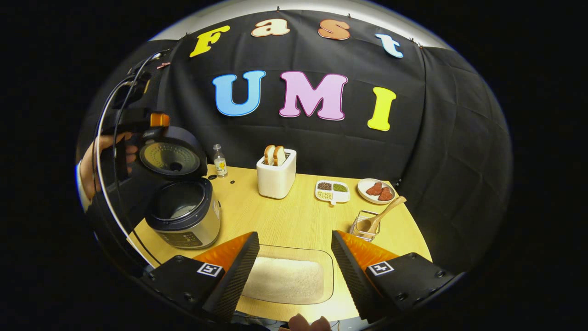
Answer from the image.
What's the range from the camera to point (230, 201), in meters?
That's 0.557 m.
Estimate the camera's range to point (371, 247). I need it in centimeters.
The depth is 9.7 cm.
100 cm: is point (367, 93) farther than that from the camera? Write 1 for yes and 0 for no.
0
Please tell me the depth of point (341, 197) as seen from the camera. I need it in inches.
That's 23.9 in.
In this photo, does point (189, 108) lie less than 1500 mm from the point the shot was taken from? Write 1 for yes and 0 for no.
1
